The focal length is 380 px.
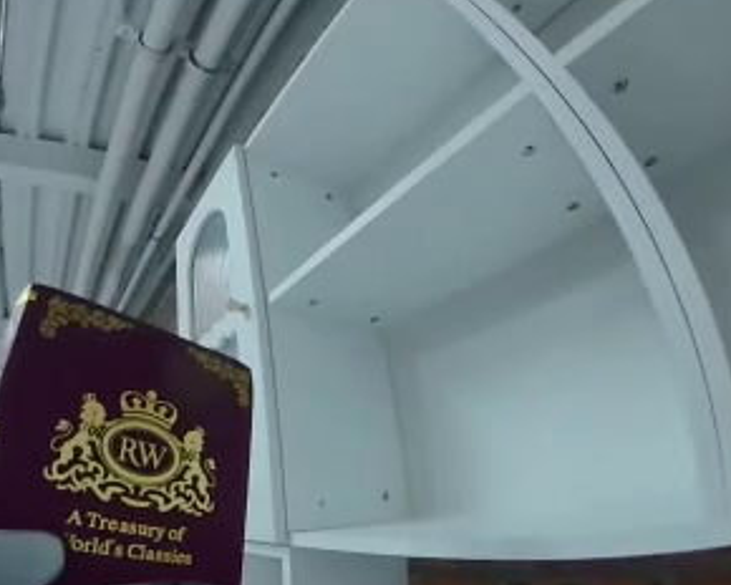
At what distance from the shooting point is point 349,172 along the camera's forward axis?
0.774 metres

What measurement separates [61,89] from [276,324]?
1.586 metres

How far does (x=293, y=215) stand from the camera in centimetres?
67.7

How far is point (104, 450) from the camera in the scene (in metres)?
0.140

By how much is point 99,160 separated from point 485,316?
5.763 feet

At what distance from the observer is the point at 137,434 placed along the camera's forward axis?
0.519ft

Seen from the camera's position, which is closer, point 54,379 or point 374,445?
point 54,379

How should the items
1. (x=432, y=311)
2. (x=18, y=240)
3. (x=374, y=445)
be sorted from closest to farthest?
(x=374, y=445) → (x=432, y=311) → (x=18, y=240)

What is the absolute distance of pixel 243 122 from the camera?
1364 mm

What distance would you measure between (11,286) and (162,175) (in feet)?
6.238

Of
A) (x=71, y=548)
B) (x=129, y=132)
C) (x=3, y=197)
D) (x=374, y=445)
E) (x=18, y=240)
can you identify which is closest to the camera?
(x=71, y=548)

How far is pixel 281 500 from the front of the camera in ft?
1.319

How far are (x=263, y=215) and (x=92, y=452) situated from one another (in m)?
0.526

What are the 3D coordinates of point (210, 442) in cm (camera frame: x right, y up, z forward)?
(-8.4, -8.4, 19.4)

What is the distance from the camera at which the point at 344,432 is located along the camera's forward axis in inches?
20.63

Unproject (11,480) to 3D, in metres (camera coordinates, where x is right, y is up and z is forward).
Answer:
(-0.143, -0.074, 0.098)

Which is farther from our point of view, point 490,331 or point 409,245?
point 490,331

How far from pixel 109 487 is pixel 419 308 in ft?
1.772

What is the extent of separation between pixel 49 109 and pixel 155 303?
1.149 metres

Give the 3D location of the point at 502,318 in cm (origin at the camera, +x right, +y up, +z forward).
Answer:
(18.6, -3.0, 55.8)

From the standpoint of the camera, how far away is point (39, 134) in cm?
133.9

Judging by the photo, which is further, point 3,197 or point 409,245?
point 3,197

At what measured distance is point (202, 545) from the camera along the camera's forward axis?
158 millimetres
